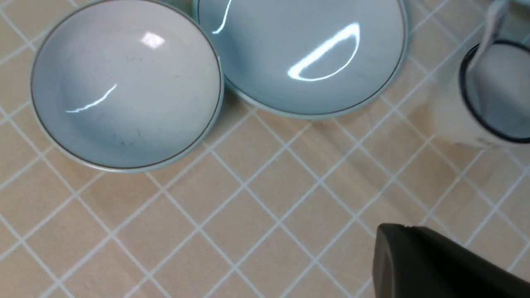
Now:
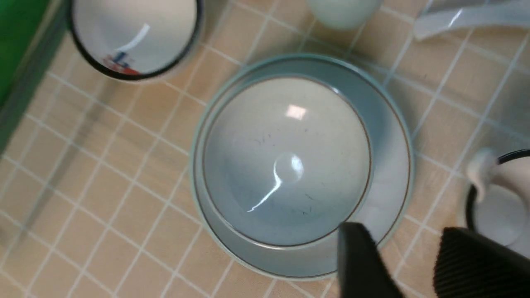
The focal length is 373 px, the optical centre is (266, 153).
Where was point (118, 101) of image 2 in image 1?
out of view
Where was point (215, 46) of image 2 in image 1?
out of view
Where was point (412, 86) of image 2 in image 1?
out of view
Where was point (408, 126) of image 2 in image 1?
[407, 25]
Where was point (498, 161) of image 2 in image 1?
[493, 41]
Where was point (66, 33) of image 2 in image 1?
out of view
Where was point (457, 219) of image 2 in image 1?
[421, 113]
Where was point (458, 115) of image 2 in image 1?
[447, 31]
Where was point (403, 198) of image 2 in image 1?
[389, 76]
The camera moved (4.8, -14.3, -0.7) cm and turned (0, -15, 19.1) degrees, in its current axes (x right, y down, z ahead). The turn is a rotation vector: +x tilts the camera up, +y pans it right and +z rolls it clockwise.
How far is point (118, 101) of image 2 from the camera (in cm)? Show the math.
In image 1: out of view, so can't triangulate
Depth by eye ≈ 36.1 cm
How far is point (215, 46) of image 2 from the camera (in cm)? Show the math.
In image 1: out of view, so can't triangulate
Depth by eye ≈ 34.8 cm
